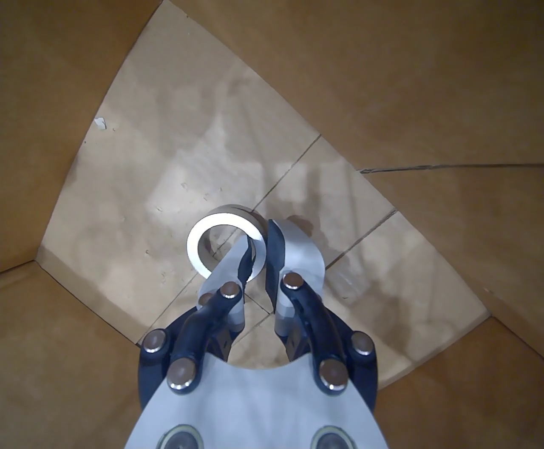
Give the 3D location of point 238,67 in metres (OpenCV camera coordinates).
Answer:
(-0.018, -0.089, 0.113)

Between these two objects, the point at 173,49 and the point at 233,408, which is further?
the point at 173,49

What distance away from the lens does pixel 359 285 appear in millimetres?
141

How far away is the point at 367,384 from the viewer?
62 millimetres

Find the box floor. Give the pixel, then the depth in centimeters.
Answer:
(140, 199), 14.0 centimeters

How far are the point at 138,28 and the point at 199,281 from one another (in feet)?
0.538

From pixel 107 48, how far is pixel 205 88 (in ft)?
0.178

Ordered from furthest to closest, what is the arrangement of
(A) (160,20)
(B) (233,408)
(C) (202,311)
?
1. (A) (160,20)
2. (C) (202,311)
3. (B) (233,408)

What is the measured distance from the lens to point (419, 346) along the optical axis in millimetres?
150

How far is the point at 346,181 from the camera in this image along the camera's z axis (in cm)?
12.5

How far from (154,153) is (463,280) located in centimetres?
22.2

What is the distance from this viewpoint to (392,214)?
0.127m

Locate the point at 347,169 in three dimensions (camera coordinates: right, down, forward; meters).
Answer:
(0.047, -0.032, 0.124)

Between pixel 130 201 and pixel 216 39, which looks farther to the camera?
pixel 130 201

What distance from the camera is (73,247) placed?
0.155m

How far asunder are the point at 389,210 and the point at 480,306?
102 millimetres

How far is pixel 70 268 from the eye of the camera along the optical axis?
6.34 inches

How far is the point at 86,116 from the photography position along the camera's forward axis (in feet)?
0.389
